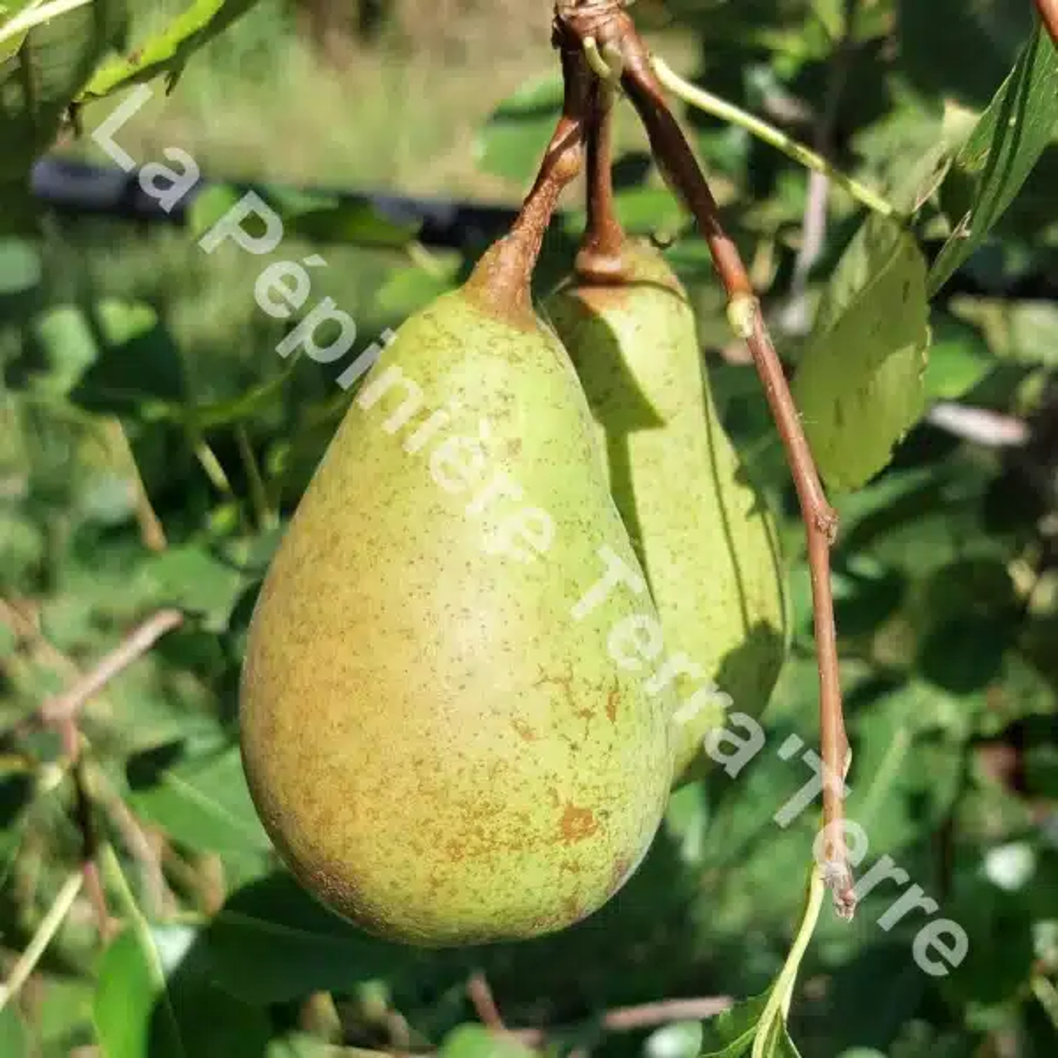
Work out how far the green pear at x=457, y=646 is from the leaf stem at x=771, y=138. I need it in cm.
9.4 centimetres.
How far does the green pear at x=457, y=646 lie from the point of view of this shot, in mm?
306 millimetres.
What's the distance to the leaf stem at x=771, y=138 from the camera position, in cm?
33.8 centimetres.
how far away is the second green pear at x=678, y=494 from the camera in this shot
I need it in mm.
349 millimetres.
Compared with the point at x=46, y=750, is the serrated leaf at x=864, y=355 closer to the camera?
Yes.
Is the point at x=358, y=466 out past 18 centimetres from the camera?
Yes.
